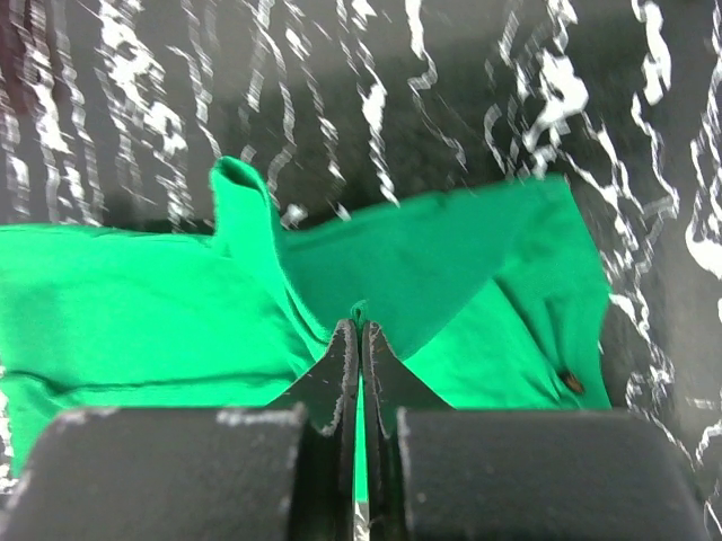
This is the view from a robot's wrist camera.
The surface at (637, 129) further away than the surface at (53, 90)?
no
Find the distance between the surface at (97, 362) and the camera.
Roughly 17.1 inches.
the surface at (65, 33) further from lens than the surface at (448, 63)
yes
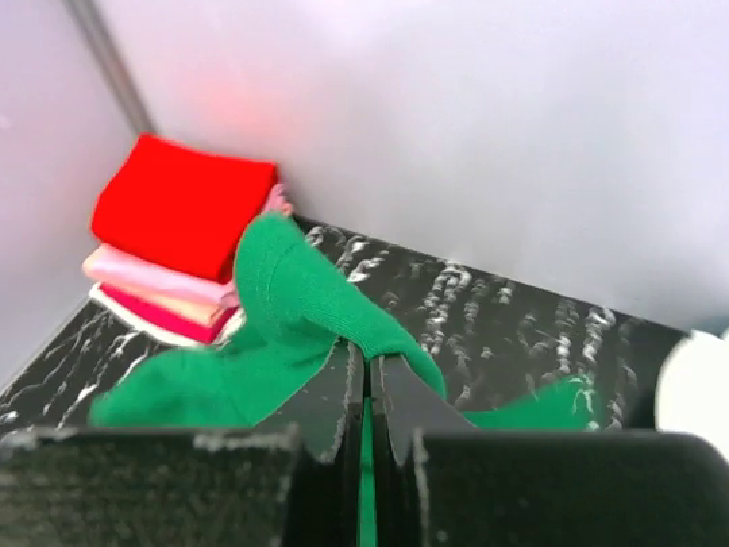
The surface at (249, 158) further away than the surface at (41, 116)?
yes
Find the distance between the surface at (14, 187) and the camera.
Roughly 28.2 inches.
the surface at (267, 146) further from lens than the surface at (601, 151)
yes
